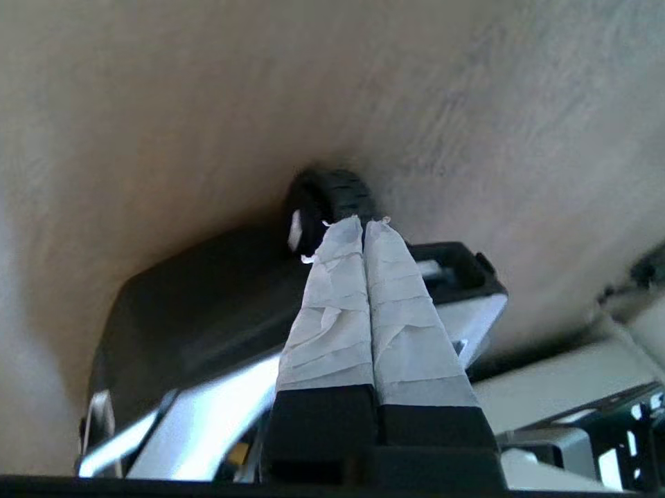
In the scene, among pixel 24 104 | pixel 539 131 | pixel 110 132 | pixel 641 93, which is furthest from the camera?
pixel 641 93

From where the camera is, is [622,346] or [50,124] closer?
[50,124]

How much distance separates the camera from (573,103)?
0.797 m

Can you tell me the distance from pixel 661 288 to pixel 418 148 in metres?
2.012

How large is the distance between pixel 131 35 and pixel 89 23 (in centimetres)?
3.3

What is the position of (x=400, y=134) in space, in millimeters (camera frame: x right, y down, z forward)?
(92, -158, 624)

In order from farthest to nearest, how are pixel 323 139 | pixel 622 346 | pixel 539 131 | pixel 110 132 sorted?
pixel 622 346 → pixel 539 131 → pixel 323 139 → pixel 110 132

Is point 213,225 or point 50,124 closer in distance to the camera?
point 50,124

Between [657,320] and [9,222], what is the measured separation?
7.535 ft

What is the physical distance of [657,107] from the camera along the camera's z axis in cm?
97.6

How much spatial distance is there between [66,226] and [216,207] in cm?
16.5

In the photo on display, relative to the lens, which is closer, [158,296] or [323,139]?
[158,296]

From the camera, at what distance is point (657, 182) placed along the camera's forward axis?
1.291 meters

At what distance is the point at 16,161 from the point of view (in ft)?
1.281

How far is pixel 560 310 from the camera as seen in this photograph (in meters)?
1.661

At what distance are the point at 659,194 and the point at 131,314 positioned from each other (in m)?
1.510

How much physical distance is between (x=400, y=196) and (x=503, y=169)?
23.6 cm

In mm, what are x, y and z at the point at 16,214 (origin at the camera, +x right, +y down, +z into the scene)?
(-307, -33, 424)

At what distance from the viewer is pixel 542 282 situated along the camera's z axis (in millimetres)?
1395

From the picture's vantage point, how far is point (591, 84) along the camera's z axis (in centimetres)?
78.2

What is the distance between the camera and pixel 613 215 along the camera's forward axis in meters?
1.304

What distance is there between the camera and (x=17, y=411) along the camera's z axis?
0.612 meters

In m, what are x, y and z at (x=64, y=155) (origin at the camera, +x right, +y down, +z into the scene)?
(-0.250, -0.088, 0.409)
